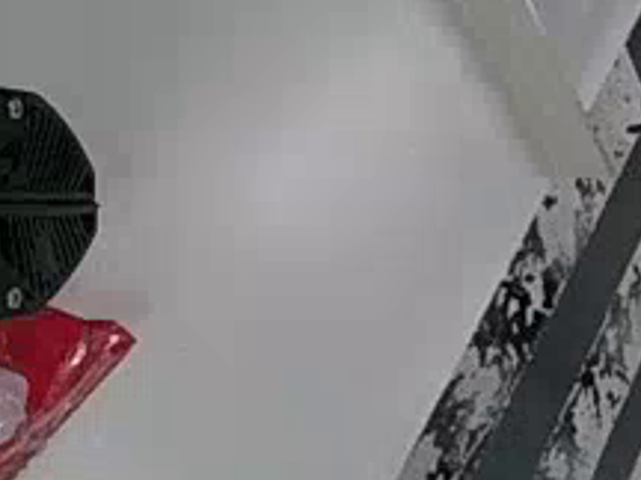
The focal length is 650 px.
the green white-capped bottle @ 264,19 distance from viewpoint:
Not in view.
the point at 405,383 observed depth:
41.2 centimeters.
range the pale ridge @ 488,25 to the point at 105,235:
26.1 centimeters.
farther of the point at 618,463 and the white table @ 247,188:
The point at 618,463.
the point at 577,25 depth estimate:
46.9 centimeters.
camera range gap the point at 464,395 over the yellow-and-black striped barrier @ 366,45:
Yellow-and-black striped barrier not found.
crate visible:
False.
